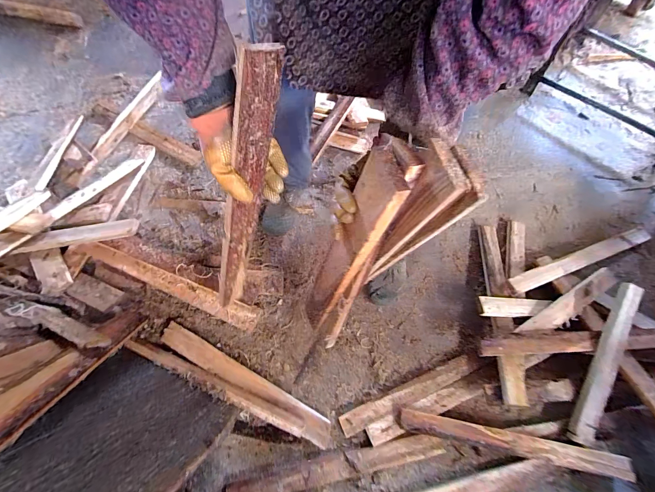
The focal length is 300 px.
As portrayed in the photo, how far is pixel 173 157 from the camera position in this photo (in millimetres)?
1025

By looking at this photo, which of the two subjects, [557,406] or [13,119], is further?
[13,119]

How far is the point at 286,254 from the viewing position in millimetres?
900

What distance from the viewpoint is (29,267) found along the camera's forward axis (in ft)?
2.690

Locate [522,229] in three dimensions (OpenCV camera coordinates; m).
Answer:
(0.588, -0.049, 0.919)

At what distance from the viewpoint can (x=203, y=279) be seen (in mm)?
804

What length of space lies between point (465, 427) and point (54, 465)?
2.500 ft

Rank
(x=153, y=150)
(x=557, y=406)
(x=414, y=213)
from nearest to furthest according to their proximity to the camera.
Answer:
(x=414, y=213) < (x=557, y=406) < (x=153, y=150)

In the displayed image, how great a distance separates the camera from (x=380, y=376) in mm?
779

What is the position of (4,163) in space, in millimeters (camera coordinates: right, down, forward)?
(-1116, -284, 1051)

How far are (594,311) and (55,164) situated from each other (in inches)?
64.23

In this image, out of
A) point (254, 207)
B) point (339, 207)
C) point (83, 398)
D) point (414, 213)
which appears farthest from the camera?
point (83, 398)

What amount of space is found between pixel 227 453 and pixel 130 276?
1.705 ft

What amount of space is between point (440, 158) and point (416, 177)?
0.036 metres

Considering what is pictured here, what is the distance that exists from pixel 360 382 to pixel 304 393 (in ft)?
0.477

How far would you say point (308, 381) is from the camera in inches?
30.59

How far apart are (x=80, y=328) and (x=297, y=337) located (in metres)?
0.475

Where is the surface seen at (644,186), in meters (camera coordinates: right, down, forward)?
(1.134, -0.214, 1.090)

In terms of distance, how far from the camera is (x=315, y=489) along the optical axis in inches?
27.31

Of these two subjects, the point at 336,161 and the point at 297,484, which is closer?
the point at 297,484

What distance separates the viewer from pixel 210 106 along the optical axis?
1.165ft

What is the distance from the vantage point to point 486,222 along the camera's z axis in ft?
3.113

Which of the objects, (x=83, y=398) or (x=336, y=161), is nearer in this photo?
(x=83, y=398)
